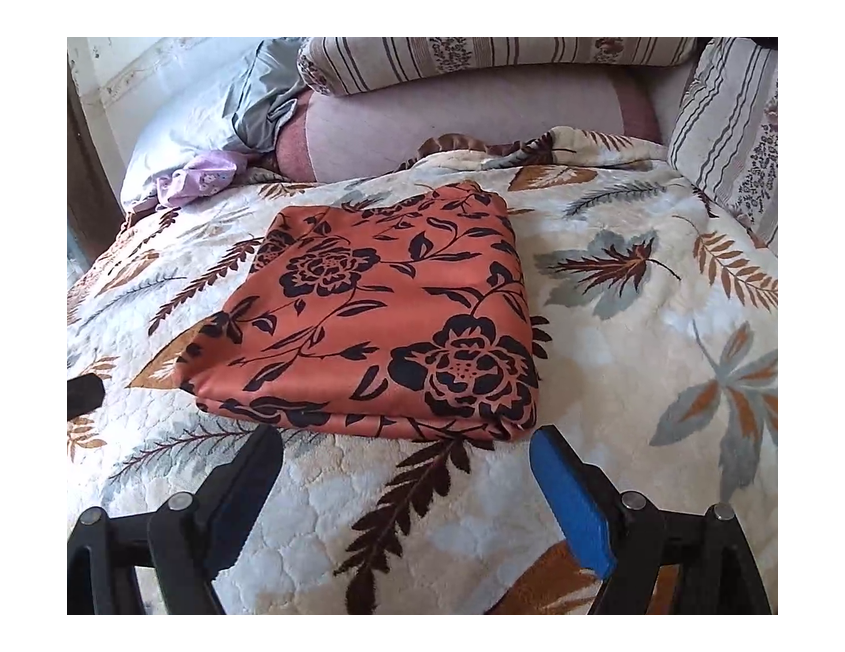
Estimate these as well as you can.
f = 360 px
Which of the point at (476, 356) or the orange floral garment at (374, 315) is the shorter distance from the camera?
the point at (476, 356)
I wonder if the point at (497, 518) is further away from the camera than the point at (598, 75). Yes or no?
no
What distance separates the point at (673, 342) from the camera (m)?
0.224 m
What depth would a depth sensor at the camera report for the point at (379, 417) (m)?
0.196 m
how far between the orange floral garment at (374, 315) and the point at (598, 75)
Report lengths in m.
0.684 m
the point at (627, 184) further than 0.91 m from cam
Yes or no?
no
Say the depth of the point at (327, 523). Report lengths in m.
0.162 m
